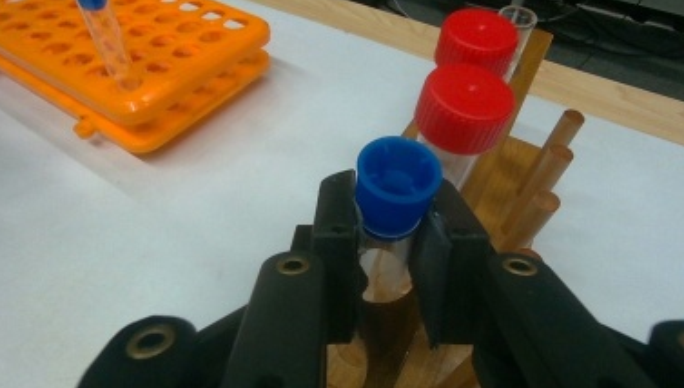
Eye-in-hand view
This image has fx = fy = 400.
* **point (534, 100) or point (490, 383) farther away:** point (534, 100)
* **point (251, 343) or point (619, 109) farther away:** point (619, 109)
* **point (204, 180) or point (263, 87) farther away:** point (263, 87)
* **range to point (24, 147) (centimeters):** 25.4
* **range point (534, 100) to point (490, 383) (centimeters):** 28.3
